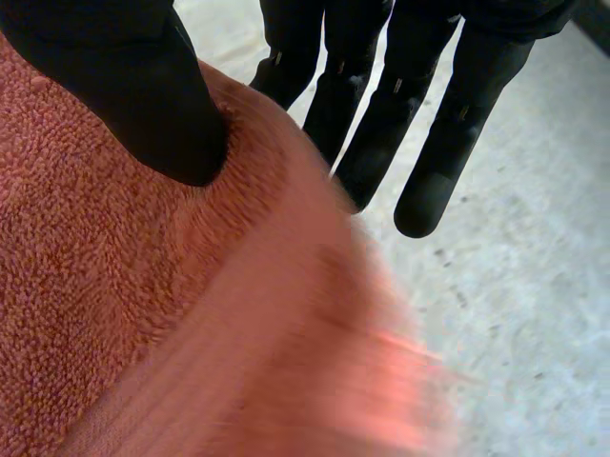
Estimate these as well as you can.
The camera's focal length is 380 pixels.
Question: What's the depth of the point at [426, 318] in this frame?
Answer: 0.494 m

Question: Please report the distance between the lens and the point at [482, 423].
Answer: 0.477 m

Question: Looking at this photo, what's the depth of the point at [487, 307]?
Answer: 0.518 m

Question: camera to the point at [425, 301] distance pls
Answer: 0.499 m

Question: how far away is the point at [509, 269] from the camera in this shot
Answer: 0.540 m

Question: How far is the point at [509, 269] located from the point at [426, 318]?
Answer: 0.155 m

Question: Give me the range from the camera to the point at [526, 281].
Answer: 0.542 m

